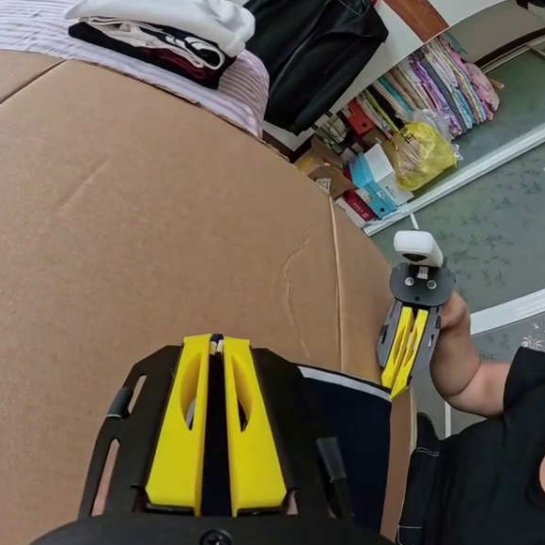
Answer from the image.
Prompt: Is the distance from the camera to the surface at (127,223) smaller than the distance from the camera to the surface at (70,220)?
Response: no

Prompt: Estimate the true distance between the surface at (256,298) and the surface at (127,223). Measure in cm.
Response: approximately 21.5 centimetres

Prompt: Quick one: depth of the surface at (424,204)? Measure in cm.
Response: approximately 252.6 centimetres

Prompt: From the camera's point of view, is the surface at (159,264) or the surface at (47,365) farther away?
Response: the surface at (159,264)

Prompt: Quick check: how far is the surface at (424,204) from the surface at (159,264)? Measure in cm.
Response: approximately 287.2 centimetres

Prompt: If you measured from the camera, would the surface at (6,509) or the surface at (256,298) be closer?
Response: the surface at (6,509)

Prompt: Could you tell me how far apart the surface at (47,365) and the surface at (6,509) really are? Measure in cm.
Response: approximately 15.8 centimetres

